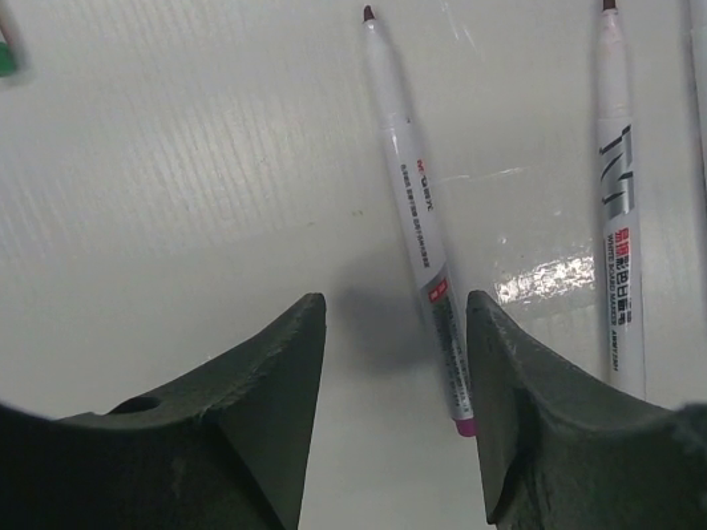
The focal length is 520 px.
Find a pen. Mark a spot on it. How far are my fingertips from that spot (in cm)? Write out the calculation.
Where the fingertips would meet: pixel (395, 302), depth ≈ 14.8 cm
Pen: pixel (407, 165), depth ≈ 14.8 cm
Forward = object depth − fingertip depth = 14.8 − 14.8 = 0.0 cm
Right of the fingertips ≈ 0.3 cm
Down from the fingertips ≈ -3.9 cm
Straight-line distance = √(forward² + right² + down²) = √(0.0² + 0.3² + (-3.9)²) = 3.9 cm
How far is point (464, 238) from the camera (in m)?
0.16
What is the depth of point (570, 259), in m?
0.16
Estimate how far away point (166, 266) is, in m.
0.16
